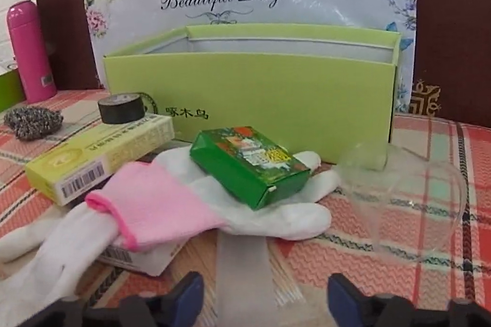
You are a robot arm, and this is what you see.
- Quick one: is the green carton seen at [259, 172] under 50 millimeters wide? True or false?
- False
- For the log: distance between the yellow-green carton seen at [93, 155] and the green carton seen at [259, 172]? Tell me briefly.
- About 126 millimeters.
